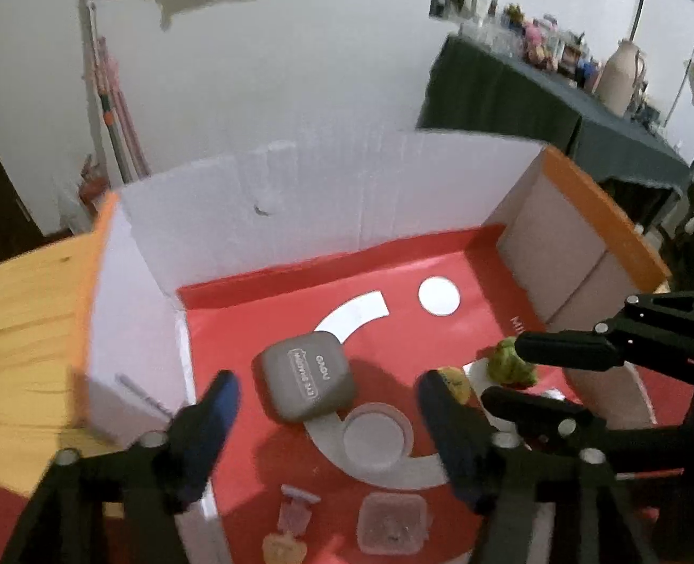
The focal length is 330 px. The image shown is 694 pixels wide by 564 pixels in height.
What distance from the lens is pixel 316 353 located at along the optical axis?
0.597 ft

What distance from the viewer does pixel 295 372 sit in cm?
17.4

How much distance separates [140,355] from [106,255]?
0.05 metres

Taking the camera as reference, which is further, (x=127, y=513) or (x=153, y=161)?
(x=153, y=161)

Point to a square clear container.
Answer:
(392, 522)

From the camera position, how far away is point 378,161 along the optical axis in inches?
6.97

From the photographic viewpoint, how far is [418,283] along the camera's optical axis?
243 mm

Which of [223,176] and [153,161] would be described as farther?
[153,161]

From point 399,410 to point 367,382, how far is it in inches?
1.04

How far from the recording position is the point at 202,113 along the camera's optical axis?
38.35 inches

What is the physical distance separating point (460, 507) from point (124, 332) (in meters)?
0.20

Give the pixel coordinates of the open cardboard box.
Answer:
[305, 199]

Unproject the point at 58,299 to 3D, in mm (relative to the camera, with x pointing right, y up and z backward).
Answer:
(-257, -13, -208)

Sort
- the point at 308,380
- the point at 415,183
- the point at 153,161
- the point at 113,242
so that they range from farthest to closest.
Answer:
the point at 153,161, the point at 415,183, the point at 308,380, the point at 113,242

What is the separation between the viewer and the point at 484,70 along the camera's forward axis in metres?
0.84

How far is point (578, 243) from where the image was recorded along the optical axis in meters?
0.19

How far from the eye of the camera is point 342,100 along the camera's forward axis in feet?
3.64

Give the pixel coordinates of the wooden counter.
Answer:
(8,326)

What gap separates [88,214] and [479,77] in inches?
64.56

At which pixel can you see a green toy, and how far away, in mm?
[512, 366], 182 mm

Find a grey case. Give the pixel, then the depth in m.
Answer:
(308, 378), 0.173 m

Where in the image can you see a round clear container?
(377, 437)

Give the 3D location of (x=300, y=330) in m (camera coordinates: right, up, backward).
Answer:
(-0.030, -0.032, -0.211)
